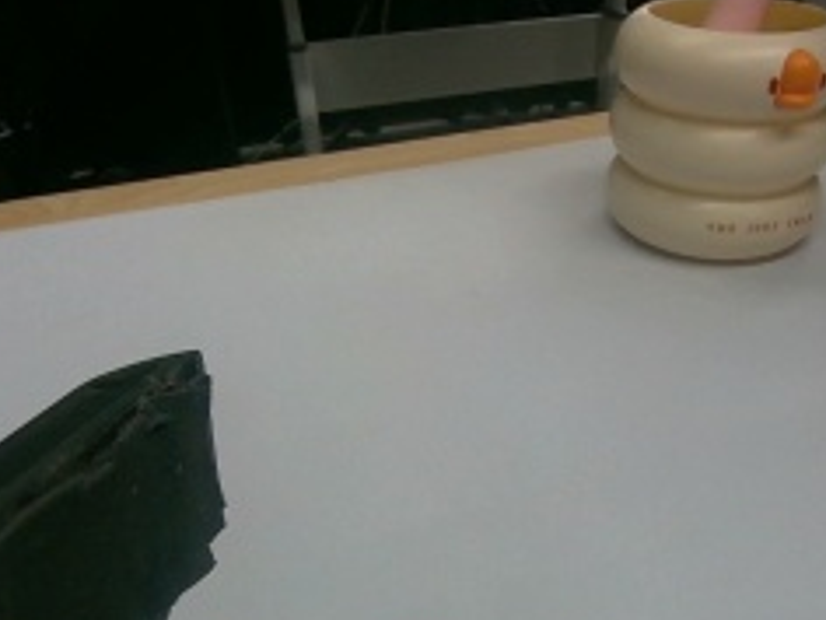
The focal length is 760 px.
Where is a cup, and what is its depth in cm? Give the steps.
Pixel: (722, 103)
Edge pixels: (718, 256), (738, 33)
Size in pixels = √((738 − 718)² + (256 − 33)²) = 224 px
Actual size ≈ 9.2 cm
Distance = focal length × actual size / size in pixels = 760 × 9.2 / 224 = 31.2 cm
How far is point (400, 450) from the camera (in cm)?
24.8
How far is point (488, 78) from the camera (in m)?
1.853
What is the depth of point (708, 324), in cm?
30.8
